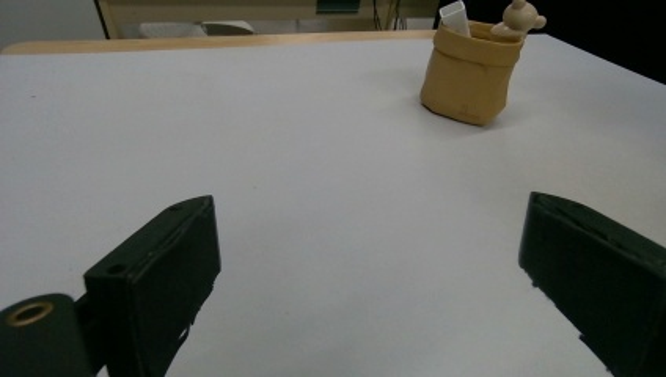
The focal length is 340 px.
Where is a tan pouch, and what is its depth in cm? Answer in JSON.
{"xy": [473, 62], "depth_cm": 29.3}
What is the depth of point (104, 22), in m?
1.136
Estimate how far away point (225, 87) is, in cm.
32.7
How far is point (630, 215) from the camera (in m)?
0.255
